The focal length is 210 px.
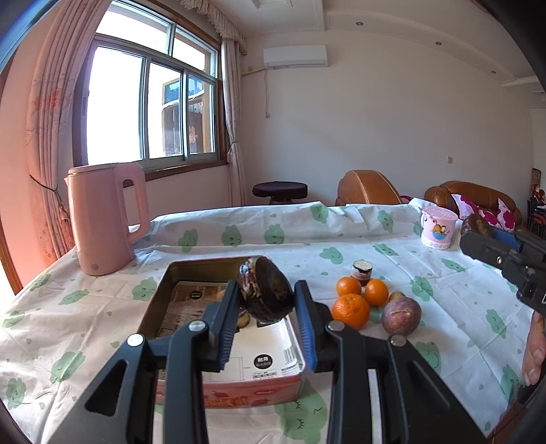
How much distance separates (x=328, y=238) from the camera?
45.0 centimetres

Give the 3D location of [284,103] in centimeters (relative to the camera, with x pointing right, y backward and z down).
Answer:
(21.5, -221.1, -160.9)

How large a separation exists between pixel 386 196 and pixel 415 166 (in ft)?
4.909

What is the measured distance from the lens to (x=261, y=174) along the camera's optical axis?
101.51 inches

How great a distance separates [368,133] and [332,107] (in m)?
0.526

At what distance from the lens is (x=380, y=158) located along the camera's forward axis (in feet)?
7.110

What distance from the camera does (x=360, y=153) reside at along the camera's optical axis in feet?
7.259

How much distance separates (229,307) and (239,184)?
2.364m

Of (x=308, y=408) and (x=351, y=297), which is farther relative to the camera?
(x=351, y=297)

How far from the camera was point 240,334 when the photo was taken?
0.215 m

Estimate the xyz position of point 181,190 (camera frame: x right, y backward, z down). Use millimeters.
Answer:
(-706, -1587, -358)

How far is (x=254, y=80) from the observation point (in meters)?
2.162

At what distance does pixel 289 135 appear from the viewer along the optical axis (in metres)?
2.349

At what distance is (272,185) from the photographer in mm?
2259

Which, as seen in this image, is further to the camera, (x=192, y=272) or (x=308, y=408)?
(x=192, y=272)

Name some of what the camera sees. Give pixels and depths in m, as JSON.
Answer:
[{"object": "tablecloth", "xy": [102, 307], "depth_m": 0.225}, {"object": "purple fruit", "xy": [400, 315], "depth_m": 0.175}, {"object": "dark fruit", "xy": [268, 295], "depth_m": 0.105}, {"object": "open tin", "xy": [160, 294], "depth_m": 0.230}]

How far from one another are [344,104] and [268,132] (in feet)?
3.388

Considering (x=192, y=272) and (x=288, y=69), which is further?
(x=288, y=69)
